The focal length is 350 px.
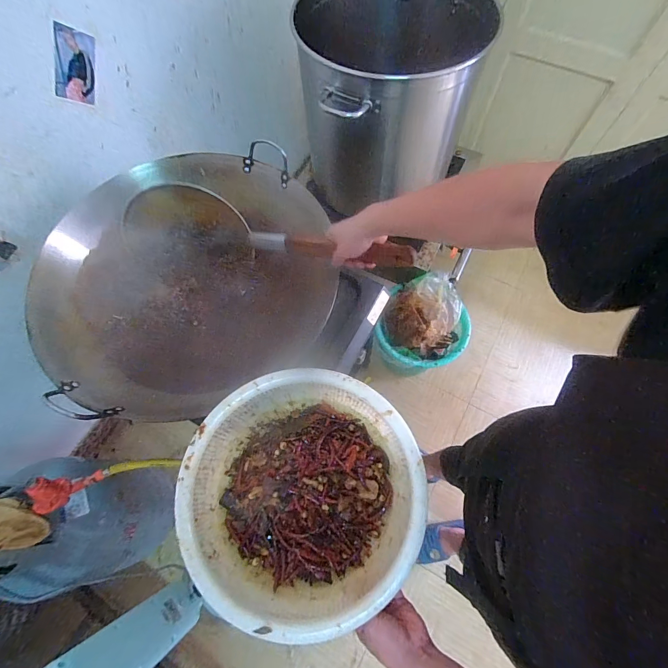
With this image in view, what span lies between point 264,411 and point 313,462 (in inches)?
4.94

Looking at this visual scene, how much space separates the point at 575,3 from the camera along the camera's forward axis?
95.4cm

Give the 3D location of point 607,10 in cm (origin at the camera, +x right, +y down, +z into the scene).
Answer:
(75.0, -88.8, 96.2)

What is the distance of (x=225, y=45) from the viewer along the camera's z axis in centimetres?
94.7

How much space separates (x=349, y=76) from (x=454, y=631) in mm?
1409

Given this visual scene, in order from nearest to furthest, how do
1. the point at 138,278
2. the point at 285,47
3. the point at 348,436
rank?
the point at 348,436, the point at 138,278, the point at 285,47

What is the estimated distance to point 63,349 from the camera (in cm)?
58.7

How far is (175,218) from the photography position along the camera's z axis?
711mm

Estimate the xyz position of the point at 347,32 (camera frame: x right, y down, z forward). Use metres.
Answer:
(0.037, -0.817, 0.948)

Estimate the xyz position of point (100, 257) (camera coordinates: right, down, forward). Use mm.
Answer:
(-444, -145, 667)

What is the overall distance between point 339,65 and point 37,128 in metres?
0.608

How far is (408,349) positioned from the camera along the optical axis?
1097 mm

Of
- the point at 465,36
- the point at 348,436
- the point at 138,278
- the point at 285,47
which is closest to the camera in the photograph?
the point at 348,436

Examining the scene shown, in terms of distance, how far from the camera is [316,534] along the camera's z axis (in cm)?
54.0

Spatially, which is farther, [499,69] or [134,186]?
[499,69]

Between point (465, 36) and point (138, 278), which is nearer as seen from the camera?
point (138, 278)

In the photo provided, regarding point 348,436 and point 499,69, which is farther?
point 499,69

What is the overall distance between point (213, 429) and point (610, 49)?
145.0 cm

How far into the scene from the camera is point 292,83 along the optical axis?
3.858 ft

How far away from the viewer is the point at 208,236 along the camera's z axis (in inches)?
28.51

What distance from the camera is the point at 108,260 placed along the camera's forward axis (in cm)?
67.2

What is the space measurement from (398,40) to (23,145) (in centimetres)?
93.1

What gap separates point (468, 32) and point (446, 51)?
67 millimetres
